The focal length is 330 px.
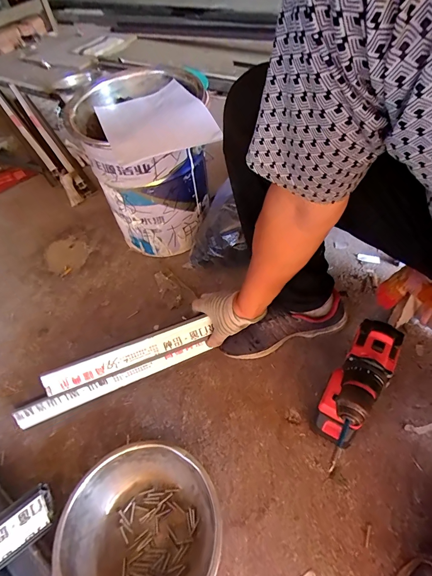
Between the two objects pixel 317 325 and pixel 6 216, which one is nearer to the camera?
pixel 317 325

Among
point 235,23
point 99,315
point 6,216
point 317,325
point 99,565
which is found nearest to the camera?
point 99,565

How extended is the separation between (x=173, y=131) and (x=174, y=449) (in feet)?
1.907

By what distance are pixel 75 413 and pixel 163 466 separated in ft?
0.688

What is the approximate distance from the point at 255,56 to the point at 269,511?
2.384 meters

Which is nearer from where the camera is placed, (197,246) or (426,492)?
(426,492)

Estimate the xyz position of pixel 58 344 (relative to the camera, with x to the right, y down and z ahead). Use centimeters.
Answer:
(-37.4, 13.4, 77.2)

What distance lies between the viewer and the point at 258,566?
1.600 feet

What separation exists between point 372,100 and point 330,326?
0.526m

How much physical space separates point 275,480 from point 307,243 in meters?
0.407

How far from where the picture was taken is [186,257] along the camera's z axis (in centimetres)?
90.1

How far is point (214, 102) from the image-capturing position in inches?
61.57

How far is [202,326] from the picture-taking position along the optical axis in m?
0.651

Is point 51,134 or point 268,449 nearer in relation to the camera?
point 268,449

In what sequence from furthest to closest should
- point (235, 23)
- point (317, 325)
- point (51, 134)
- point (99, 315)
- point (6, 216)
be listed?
1. point (235, 23)
2. point (51, 134)
3. point (6, 216)
4. point (99, 315)
5. point (317, 325)

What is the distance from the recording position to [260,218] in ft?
1.494

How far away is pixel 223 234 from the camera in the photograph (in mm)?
777

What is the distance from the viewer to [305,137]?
0.292m

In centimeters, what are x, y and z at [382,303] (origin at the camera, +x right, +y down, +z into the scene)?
(31.8, 2.9, 62.1)

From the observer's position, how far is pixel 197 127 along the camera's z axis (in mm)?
633

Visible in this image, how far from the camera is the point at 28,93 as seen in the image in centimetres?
166.7

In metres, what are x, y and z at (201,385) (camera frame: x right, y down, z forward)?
(-0.030, 0.203, 0.677)

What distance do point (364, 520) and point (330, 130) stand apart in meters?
0.568
